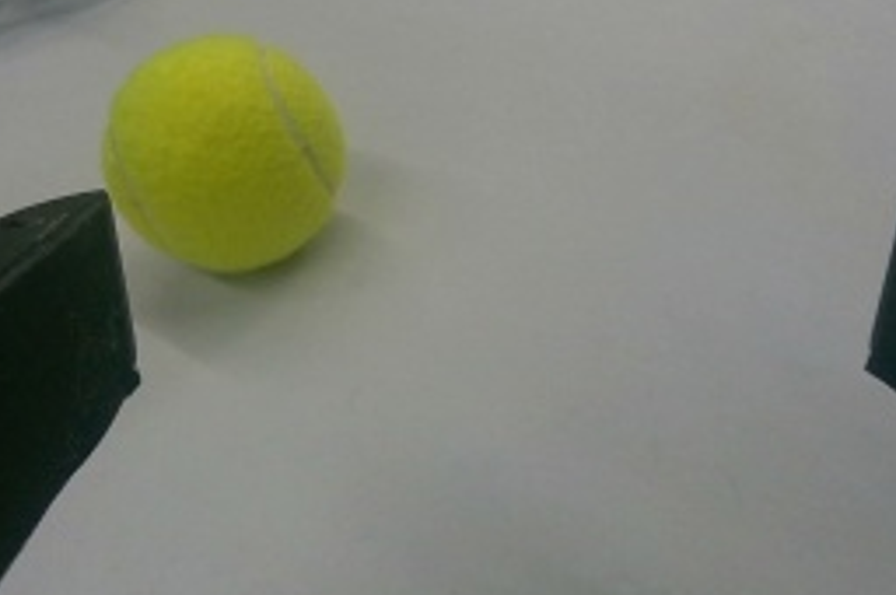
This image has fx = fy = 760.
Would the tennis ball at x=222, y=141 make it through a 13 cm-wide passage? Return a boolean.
true

